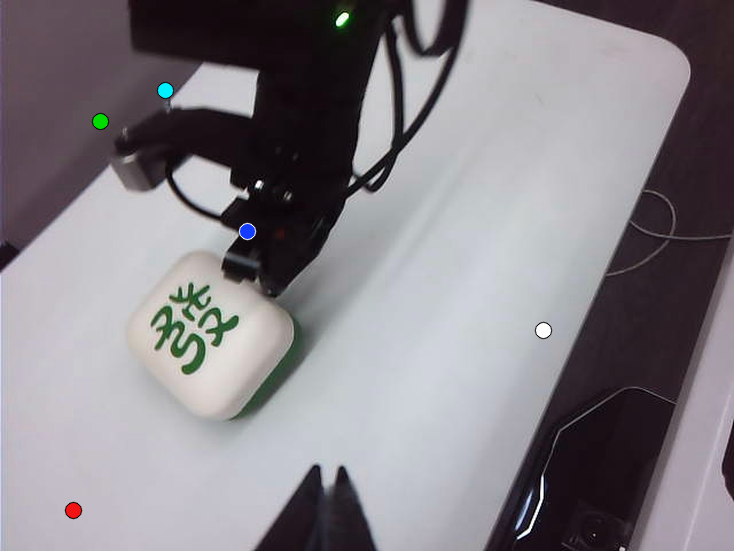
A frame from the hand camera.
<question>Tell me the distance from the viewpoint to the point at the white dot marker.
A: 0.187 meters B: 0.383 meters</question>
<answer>B</answer>
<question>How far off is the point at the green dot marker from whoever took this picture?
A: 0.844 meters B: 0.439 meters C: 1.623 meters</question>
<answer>A</answer>
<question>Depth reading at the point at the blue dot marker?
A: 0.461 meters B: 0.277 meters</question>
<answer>B</answer>
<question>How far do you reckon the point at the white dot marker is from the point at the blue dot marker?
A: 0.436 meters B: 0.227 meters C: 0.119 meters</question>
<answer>B</answer>
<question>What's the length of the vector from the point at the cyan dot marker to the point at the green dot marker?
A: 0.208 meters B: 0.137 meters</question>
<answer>B</answer>
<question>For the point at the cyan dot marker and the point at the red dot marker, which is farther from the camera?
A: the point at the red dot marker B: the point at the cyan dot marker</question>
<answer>B</answer>
